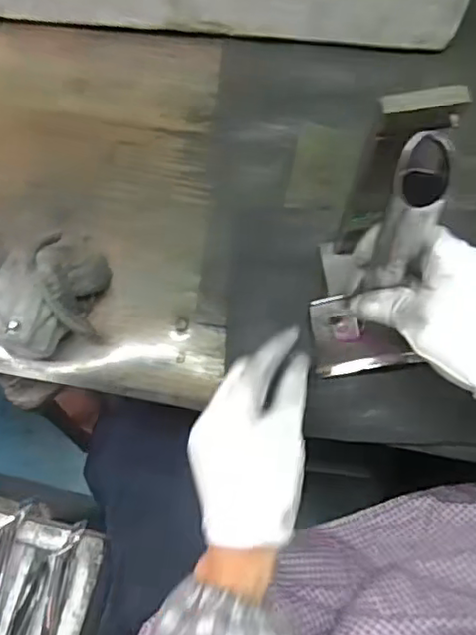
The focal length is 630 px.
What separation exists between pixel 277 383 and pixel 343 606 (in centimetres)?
21.6

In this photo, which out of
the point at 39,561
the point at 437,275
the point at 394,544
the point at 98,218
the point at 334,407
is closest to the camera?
the point at 437,275

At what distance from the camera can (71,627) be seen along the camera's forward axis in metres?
0.643

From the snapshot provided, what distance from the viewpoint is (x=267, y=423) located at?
392 millimetres

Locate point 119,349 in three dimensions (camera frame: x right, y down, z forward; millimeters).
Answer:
(-93, 25, 493)

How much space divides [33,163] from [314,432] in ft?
1.074

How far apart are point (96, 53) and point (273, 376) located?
1.210ft

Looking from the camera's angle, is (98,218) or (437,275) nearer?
(437,275)

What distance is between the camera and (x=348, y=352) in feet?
1.504

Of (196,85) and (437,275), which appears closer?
(437,275)

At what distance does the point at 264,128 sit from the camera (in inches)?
20.62

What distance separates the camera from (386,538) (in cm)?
58.3

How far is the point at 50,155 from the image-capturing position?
53.8 cm

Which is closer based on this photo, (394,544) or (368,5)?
(368,5)

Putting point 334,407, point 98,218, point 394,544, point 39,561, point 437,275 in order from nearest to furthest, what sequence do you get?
point 437,275 < point 334,407 < point 98,218 < point 394,544 < point 39,561

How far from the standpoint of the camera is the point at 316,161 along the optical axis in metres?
0.524

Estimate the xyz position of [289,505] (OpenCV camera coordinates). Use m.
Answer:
(0.030, 0.112, 0.380)

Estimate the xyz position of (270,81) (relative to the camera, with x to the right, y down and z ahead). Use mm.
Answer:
(27, -202, 527)

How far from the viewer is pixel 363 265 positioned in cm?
39.9

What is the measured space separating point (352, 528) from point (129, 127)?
16.58 inches

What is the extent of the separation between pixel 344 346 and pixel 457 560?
223mm

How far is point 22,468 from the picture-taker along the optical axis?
124.5 centimetres
